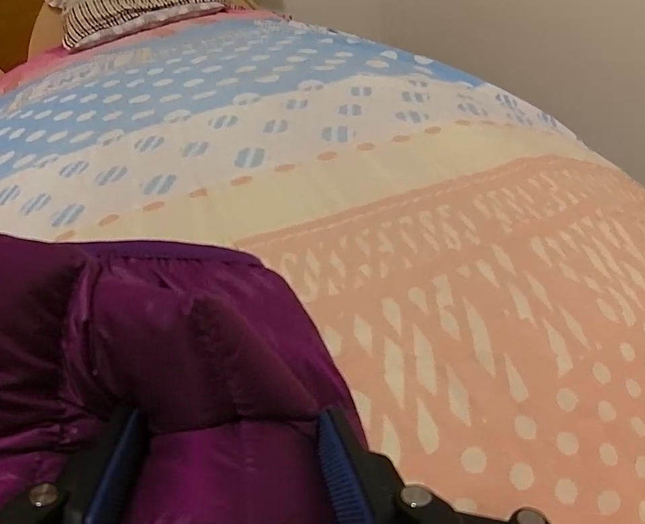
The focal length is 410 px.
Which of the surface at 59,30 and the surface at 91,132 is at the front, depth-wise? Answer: the surface at 91,132
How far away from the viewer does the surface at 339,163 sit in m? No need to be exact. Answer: 0.28 metres
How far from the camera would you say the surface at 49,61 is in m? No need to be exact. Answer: 0.99 metres
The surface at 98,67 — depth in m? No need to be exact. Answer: 0.70 metres
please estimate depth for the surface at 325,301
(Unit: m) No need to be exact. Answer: 0.18 metres
